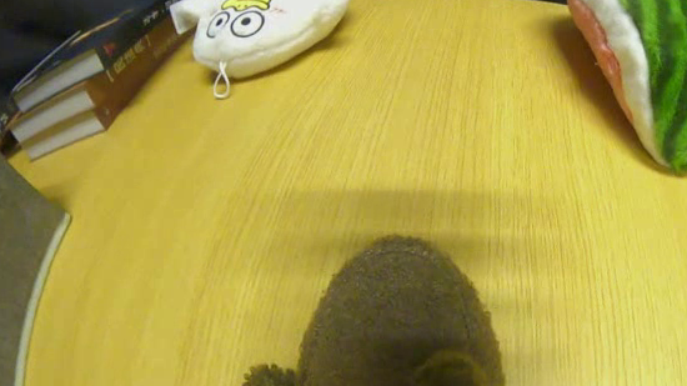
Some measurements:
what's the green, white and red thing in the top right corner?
a watermelon-slice plush
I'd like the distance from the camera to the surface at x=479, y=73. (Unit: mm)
354 mm
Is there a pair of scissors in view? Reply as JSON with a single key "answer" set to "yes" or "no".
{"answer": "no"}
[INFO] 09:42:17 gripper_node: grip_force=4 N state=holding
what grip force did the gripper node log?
The logged grip force was 4 N.
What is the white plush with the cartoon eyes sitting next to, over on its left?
The white plush is next to a stack of books.
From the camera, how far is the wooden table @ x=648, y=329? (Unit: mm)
164 mm
